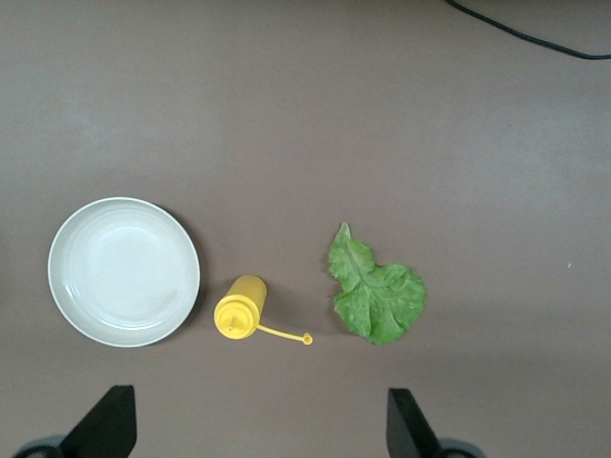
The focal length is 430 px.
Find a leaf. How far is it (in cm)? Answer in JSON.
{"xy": [378, 304], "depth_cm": 56.8}
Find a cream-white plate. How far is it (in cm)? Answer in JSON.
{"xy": [124, 265], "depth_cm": 57.8}
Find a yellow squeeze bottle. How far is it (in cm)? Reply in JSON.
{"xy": [238, 311], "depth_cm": 43.1}
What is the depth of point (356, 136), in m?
0.566
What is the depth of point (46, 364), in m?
0.598
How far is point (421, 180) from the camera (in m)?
0.573
